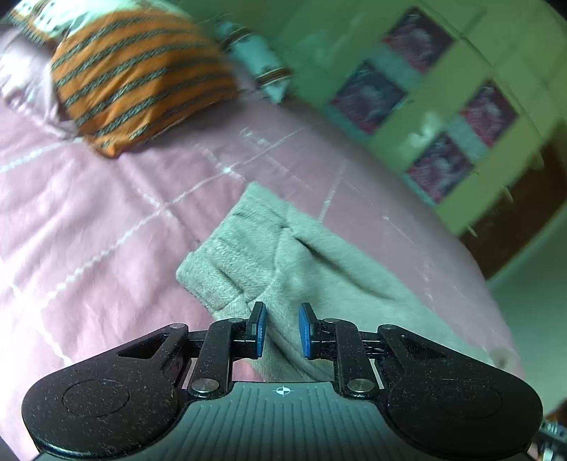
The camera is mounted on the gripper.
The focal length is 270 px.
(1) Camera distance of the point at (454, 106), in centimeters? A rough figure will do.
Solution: 138
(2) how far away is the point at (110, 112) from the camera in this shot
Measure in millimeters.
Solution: 215
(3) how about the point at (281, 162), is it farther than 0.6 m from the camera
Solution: No.
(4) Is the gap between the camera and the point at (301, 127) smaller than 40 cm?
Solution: No.
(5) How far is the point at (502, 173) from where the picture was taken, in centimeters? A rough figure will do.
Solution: 149
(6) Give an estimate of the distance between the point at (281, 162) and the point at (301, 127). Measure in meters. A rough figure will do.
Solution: 0.31
